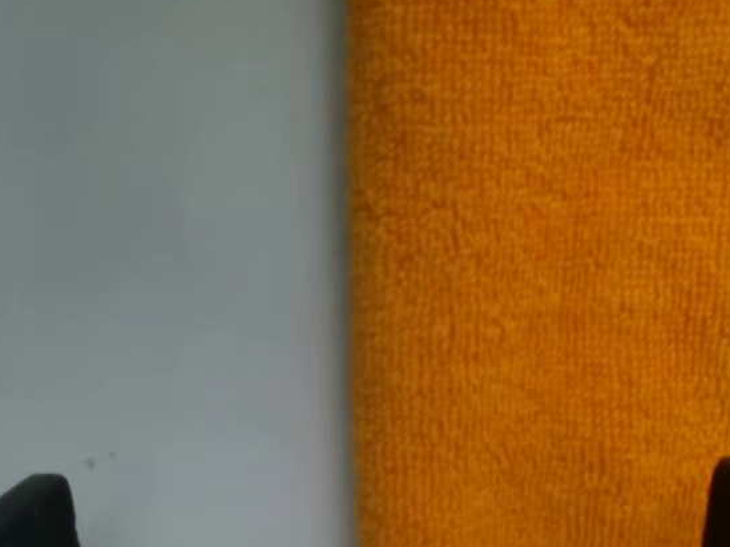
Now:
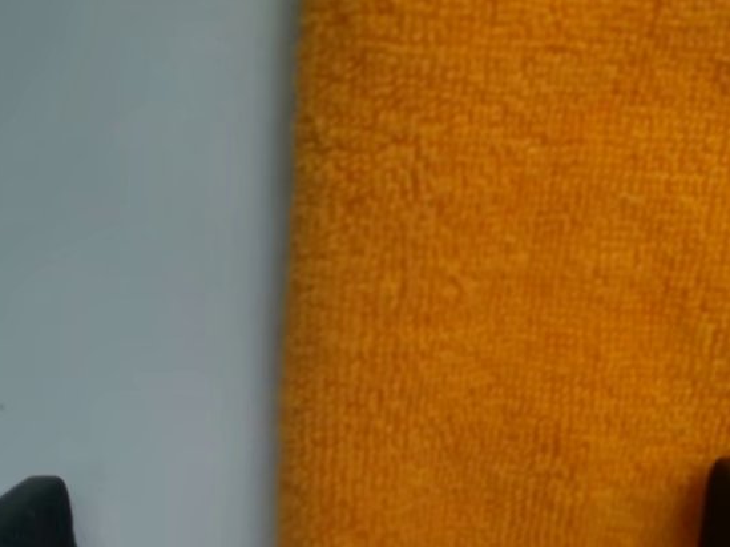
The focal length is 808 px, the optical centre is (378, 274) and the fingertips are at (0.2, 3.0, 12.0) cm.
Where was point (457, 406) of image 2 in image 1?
[509, 433]
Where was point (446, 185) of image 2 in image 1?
[482, 240]
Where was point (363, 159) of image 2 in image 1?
[410, 222]
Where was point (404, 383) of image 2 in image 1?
[461, 415]
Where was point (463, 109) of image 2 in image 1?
[491, 175]
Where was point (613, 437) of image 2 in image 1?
[653, 454]
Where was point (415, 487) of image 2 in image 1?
[478, 508]
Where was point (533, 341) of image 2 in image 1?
[572, 371]
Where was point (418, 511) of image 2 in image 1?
[482, 530]
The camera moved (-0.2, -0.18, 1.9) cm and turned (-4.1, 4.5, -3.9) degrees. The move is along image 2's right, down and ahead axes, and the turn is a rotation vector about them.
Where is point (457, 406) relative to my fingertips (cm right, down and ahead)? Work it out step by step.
Same point in image 1: (509, 433)
Lens distortion: small
Without the rotation = (509, 433) rotated by (4.1, -4.5, 3.9) degrees = (435, 379)
Parallax in y = 379 - 406 = -27 px
Pixels from centre = 379 - 274 = 105 px
Depth = (focal length × move down - pixels from centre × move ahead) / parallax = (808 × (-0.18) - 105 × 1.9) / (-27) = (-145.44 - 199.5) / (-27) = -344.94 / (-27) = 12.8 cm
Right of the camera = (x - centre x) × depth / focal length = (457 - 378) × 12.8 / 808 = 1.3 cm
Down from the camera = (y - centre y) × depth / focal length = (406 - 274) × 12.8 / 808 = 2.1 cm
From the fingertips = (right, down, depth) - fingertips = (1.3, 2.1, 12.8) - (0.2, 3.0, 12.0) = (1.1, -0.9, 0.8) cm
Between the fingers? maybe
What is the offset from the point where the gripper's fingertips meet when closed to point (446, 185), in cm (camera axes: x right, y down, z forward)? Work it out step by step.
Same point in image 1: (482, 240)
Lens distortion: small
Without the rotation = (482, 240) rotated by (4.1, -4.5, 3.9) degrees = (422, 187)
Parallax in x = 422 - 446 = -24 px
Pixels from centre = 422 - 378 = 44 px
Depth = (focal length × move right - pixels from centre × move ahead) / parallax = (808 × (-0.2) - 44 × 1.9) / (-24) = (-161.6 - 83.6) / (-24) = -245.2 / (-24) = 10.2 cm
Right of the camera = (x - centre x) × depth / focal length = (446 - 378) × 10.2 / 808 = 0.9 cm
Down from the camera = (y - centre y) × depth / focal length = (185 - 274) × 10.2 / 808 = -1.1 cm
From the fingertips = (right, down, depth) - fingertips = (0.9, -1.1, 10.2) - (0.2, 3.0, 12.0) = (0.7, -4.1, -1.8) cm
Between the fingers? no
